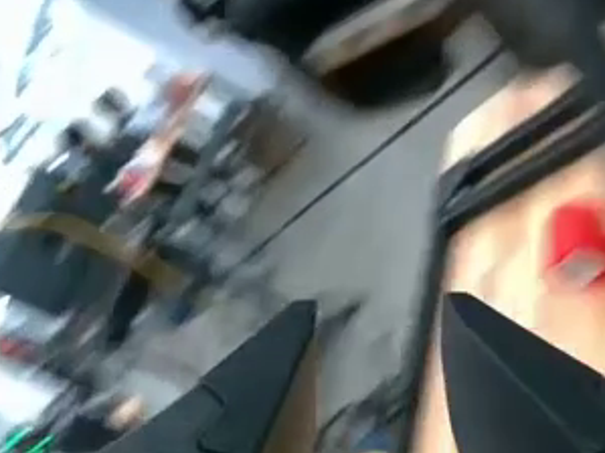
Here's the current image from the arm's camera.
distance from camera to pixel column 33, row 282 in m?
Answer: Roughly 2.64m
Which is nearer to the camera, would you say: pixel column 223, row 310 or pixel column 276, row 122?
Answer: Pixel column 223, row 310
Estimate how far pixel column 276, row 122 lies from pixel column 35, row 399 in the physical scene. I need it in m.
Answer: Roughly 2.72m
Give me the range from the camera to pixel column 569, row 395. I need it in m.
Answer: Roughly 0.07m
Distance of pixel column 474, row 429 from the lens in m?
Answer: Roughly 0.09m
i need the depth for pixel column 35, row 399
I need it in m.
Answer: Roughly 3.67m
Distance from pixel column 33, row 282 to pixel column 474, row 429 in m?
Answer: Roughly 2.78m
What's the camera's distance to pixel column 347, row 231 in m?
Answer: Roughly 3.66m
